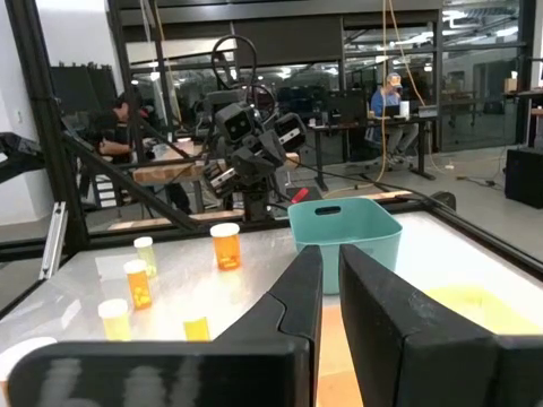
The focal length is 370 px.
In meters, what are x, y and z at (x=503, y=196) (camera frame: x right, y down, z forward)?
(2.128, -0.068, 3.188)

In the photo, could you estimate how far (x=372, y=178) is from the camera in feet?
13.023

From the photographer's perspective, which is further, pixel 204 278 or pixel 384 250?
pixel 204 278

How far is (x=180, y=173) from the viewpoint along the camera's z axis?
67.63 inches

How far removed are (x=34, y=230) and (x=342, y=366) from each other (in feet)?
13.562

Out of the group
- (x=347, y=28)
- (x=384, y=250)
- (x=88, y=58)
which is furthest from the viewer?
(x=347, y=28)

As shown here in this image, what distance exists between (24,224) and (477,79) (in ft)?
17.682

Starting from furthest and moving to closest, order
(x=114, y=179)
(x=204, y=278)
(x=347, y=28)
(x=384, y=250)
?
(x=347, y=28)
(x=114, y=179)
(x=204, y=278)
(x=384, y=250)

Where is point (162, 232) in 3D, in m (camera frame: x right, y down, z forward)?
(-0.223, 0.059, 0.775)

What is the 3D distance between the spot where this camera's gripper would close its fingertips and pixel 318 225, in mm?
533

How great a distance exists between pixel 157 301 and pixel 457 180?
3.926 m

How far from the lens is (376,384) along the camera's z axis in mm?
75

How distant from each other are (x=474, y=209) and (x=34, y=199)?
13.718ft

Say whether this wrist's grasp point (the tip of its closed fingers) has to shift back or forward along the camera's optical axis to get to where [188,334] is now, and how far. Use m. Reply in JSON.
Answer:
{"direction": "forward", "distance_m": 0.289}

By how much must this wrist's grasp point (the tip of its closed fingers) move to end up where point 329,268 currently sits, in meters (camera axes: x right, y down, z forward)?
(0.055, 0.064, 0.351)

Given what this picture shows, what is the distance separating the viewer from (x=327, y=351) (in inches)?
14.21

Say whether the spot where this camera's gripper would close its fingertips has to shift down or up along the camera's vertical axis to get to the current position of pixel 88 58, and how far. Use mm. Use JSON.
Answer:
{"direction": "up", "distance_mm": 1327}

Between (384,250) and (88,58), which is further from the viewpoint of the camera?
(88,58)

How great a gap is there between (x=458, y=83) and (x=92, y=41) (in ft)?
13.235

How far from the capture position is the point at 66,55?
3374 mm

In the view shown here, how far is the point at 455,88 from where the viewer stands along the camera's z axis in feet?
14.297

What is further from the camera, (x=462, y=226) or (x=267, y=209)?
(x=267, y=209)

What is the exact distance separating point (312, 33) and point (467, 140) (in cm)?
242.5

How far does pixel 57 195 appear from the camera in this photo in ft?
2.352

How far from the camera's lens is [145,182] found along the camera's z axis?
69.17 inches

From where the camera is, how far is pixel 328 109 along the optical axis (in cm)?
366.6

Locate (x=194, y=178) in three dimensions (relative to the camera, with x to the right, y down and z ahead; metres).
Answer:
(-0.358, -0.120, 1.752)
